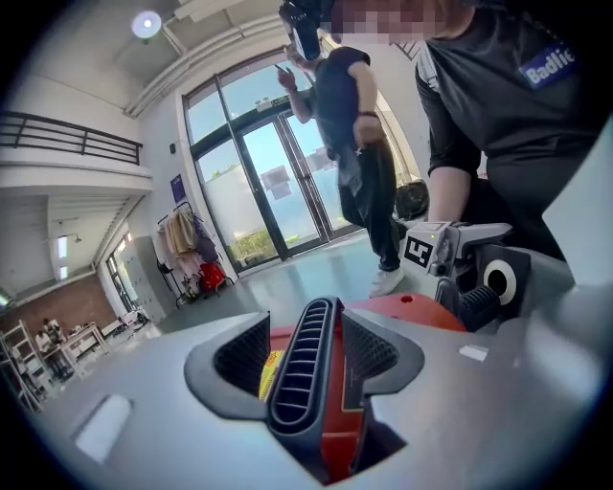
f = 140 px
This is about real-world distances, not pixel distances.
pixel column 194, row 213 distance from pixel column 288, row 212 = 5.1 feet
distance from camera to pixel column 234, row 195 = 7.6 feet
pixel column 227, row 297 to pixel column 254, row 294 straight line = 1.7 feet
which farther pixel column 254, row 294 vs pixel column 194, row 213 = pixel column 194, row 213
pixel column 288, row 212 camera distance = 7.7 feet
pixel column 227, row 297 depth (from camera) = 5.6 feet
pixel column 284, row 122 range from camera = 6.8 feet
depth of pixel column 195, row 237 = 6.0 feet
